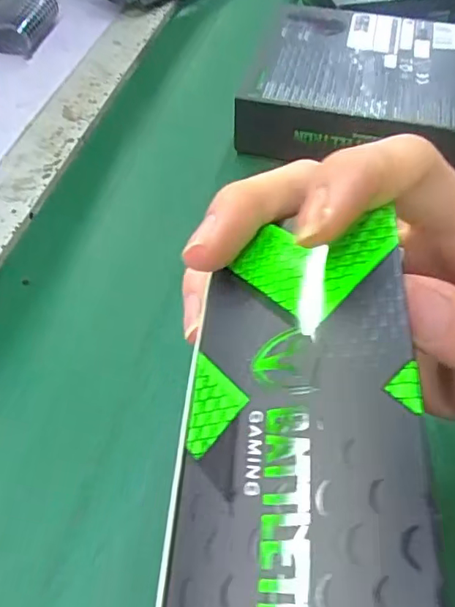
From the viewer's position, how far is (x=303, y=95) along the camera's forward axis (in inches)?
16.09

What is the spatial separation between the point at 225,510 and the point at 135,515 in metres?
0.199

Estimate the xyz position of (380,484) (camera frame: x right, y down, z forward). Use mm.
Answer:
(28, 33, 96)

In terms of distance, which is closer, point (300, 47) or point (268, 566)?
point (268, 566)

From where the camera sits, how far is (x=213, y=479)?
4.48 inches

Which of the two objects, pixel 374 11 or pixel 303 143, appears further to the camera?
pixel 374 11

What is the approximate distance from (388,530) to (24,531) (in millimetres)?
254

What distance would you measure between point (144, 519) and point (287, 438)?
0.666 ft

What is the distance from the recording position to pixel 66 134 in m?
0.462

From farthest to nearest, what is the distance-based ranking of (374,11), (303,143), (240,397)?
1. (374,11)
2. (303,143)
3. (240,397)

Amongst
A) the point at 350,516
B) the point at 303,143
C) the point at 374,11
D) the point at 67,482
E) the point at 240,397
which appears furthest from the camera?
the point at 374,11

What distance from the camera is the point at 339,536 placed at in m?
0.095

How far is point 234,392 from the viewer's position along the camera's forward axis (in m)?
0.123

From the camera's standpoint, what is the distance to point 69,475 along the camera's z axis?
30.6 cm

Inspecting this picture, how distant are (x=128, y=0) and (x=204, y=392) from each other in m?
0.553

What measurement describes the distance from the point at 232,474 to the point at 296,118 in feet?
1.120

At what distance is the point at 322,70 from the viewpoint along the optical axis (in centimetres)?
42.6

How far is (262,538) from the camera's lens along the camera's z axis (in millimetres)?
101

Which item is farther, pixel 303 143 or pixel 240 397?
pixel 303 143

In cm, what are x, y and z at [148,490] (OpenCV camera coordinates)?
(-4.2, 10.1, 29.2)

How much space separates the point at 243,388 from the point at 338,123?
0.328 m

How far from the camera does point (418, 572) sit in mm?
87

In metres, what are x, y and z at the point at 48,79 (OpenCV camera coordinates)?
(-0.171, -0.214, 0.512)
